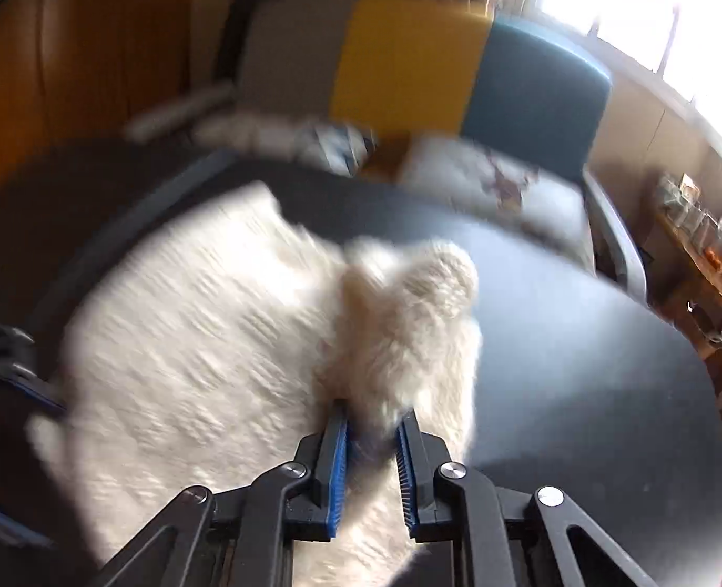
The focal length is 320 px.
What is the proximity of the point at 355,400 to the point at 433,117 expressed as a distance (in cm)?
85.9

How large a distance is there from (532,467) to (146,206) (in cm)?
51.0

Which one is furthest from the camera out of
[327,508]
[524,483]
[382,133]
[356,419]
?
[382,133]

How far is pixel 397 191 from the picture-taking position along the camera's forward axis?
16.73 inches

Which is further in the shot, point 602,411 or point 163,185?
point 163,185

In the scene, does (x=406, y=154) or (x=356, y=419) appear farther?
(x=406, y=154)

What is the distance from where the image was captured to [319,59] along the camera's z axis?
762 millimetres

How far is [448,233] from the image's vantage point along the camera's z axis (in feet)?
1.211

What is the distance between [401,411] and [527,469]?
0.529ft

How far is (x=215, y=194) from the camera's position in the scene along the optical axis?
1.263 feet

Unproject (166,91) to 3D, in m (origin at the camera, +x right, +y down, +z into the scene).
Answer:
(-0.878, -0.933, 1.059)

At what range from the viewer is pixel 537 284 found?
0.329 m

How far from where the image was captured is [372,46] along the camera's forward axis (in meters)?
0.705

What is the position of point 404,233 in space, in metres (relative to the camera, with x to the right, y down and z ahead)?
(0.048, -0.068, 0.357)

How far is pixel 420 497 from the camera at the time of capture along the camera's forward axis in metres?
0.067

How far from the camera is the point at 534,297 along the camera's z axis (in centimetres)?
31.4

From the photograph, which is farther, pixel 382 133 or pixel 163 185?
pixel 382 133

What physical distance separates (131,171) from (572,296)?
699 mm

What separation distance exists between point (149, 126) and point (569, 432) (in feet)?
3.415

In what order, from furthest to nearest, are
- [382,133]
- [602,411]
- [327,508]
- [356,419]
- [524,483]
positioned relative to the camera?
[382,133], [602,411], [524,483], [356,419], [327,508]

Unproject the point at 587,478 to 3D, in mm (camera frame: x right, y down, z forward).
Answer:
(180, 143, 178)

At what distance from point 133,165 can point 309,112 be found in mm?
571

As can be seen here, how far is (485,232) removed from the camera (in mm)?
383
